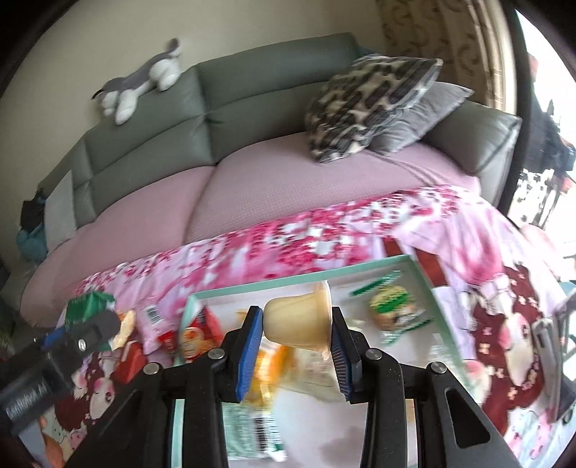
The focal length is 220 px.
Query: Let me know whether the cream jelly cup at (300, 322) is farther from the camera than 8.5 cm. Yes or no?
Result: Yes.
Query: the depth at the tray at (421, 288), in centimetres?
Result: Approximately 22 cm.
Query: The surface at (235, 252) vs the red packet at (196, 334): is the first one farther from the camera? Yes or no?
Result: Yes.
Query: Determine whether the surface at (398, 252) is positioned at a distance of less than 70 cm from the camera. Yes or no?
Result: Yes.
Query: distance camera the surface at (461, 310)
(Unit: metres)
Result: Roughly 0.20 m from the viewpoint.
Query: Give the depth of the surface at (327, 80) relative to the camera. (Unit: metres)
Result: 0.76 m or so.
